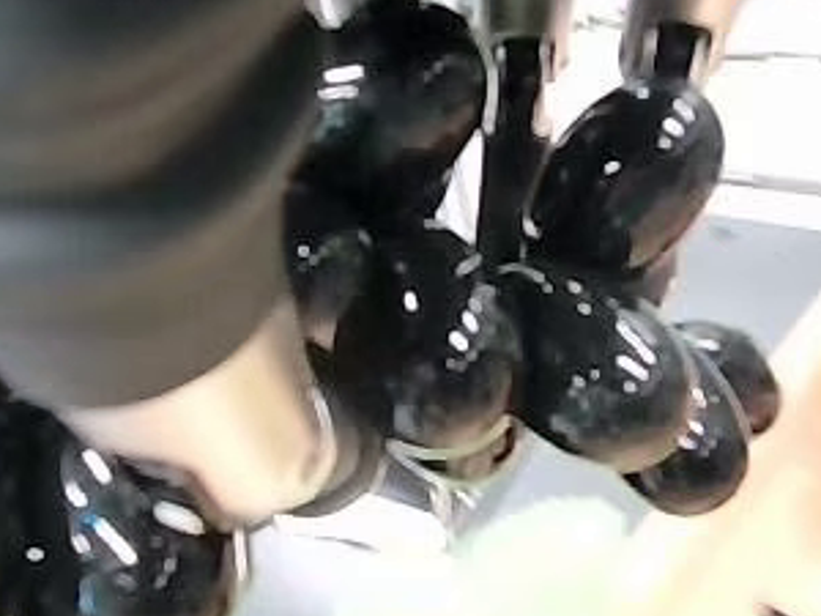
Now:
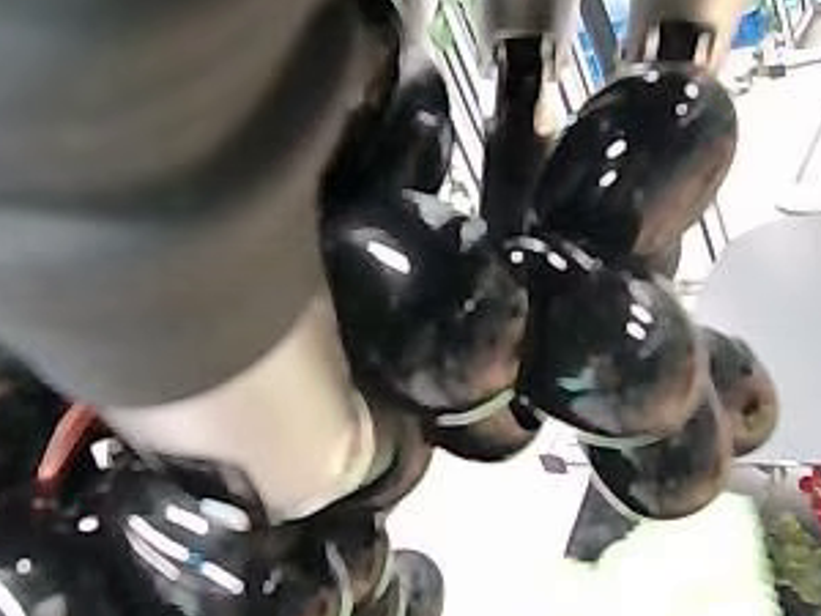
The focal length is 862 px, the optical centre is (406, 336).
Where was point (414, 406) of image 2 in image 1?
on the gripper
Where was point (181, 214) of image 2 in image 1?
on the gripper
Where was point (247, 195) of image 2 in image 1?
on the gripper
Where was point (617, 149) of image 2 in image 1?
moved
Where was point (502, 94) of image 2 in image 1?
on the gripper
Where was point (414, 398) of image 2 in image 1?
on the gripper
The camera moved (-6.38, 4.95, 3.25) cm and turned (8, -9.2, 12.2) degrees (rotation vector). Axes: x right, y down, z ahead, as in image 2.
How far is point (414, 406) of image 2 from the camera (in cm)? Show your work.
Match in image 1: it moves with the camera, so can't triangulate
Estimated depth ≈ 9.6 cm
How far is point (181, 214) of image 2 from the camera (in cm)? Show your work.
Match in image 1: it moves with the camera, so can't triangulate
Estimated depth ≈ 6.3 cm
